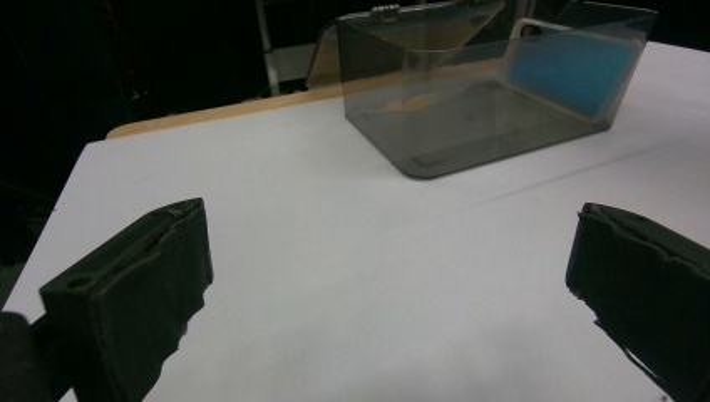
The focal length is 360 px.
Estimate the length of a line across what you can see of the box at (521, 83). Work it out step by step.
Physical span: about 25.0 cm
Edges: (344, 97), (629, 76)
Apparent span = sqrt((629 - 344)^2 + (97 - 76)^2) = 286 px
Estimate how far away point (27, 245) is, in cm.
121.9
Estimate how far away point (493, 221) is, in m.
0.242
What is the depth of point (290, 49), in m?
1.650
